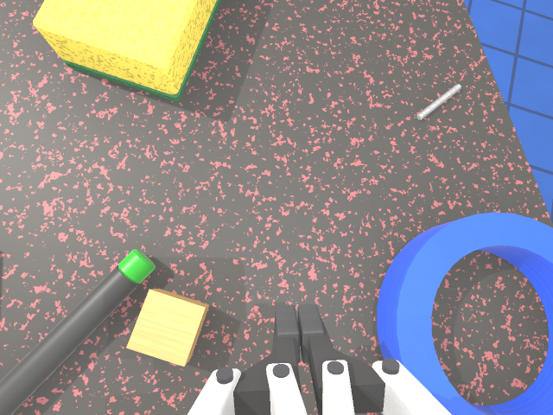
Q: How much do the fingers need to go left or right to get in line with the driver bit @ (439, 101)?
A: 0.090 m right.
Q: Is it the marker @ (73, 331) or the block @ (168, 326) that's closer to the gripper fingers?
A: The block.
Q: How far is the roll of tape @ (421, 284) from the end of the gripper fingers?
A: 0.064 m.
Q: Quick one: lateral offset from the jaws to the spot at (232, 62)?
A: 0.027 m left.
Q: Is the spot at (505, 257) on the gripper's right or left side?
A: Right.
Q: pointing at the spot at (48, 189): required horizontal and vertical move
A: 0.118 m left; 0.033 m up.
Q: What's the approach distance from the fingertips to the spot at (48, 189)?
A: 0.065 m.
